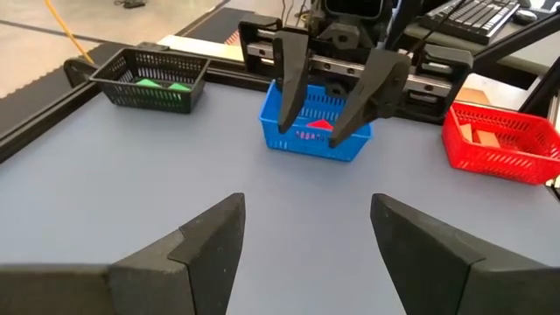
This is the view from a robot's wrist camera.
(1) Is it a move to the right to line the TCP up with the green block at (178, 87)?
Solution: no
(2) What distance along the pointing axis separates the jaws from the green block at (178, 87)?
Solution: approx. 0.375 meters
